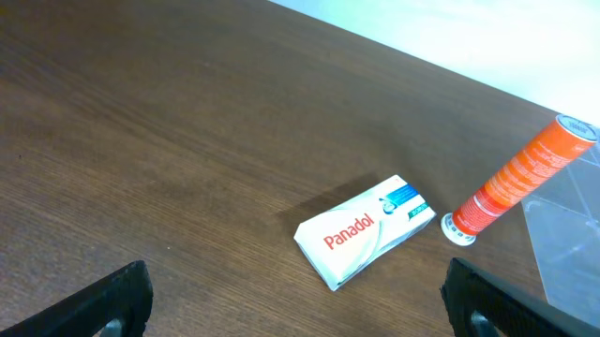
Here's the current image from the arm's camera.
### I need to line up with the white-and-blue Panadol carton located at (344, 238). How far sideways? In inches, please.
1.3 inches right

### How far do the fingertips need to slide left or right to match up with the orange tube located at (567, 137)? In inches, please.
6.9 inches right

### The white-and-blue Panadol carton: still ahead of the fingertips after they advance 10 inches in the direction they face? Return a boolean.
false

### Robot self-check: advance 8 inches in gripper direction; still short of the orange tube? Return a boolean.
false

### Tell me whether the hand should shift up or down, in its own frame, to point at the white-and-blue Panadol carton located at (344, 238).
down

